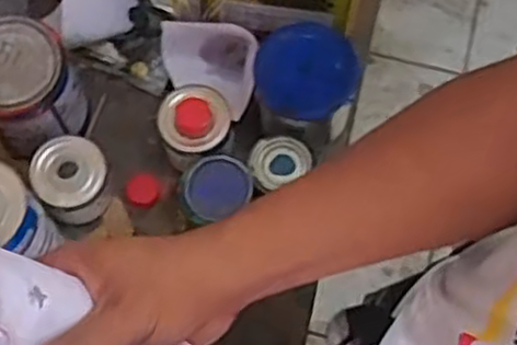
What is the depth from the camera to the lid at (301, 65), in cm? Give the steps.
Opposite edges: (254, 71), (362, 71)
Real span across the line of sight ≈ 10.6 cm
Span in the image = 362 - 254 = 108 px
Focal length ≈ 790 px
Distance = focal length × real span / span in the image = 790 × 10.6 / 108 = 77.5 cm
